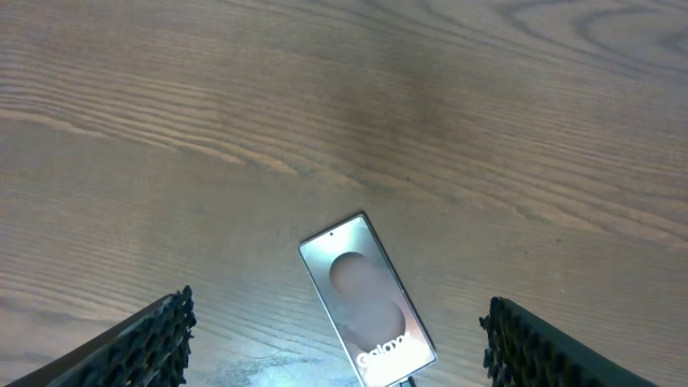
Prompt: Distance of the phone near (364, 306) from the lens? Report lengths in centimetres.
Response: 35.3 centimetres

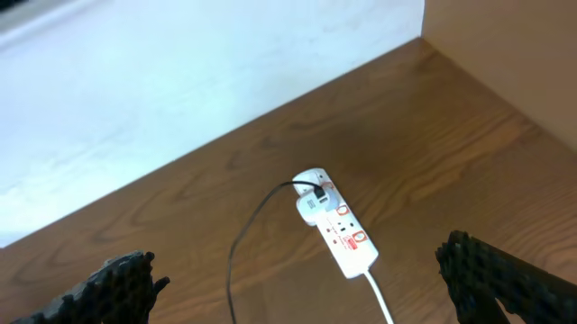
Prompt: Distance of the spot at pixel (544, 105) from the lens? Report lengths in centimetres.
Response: 51.8 centimetres

